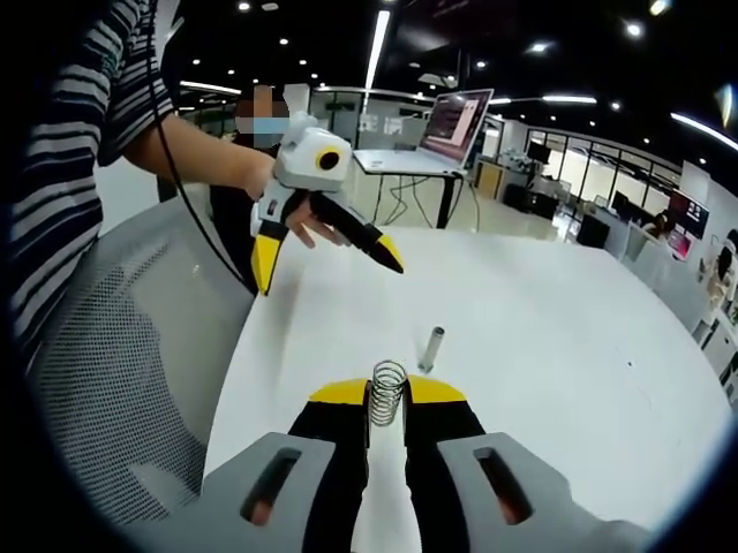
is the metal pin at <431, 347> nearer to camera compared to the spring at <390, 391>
no

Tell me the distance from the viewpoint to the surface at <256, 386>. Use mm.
203

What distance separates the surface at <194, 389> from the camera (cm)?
17.4

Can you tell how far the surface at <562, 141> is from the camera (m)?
3.754

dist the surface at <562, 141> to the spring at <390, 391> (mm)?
6322

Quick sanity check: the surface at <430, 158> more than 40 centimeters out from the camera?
yes

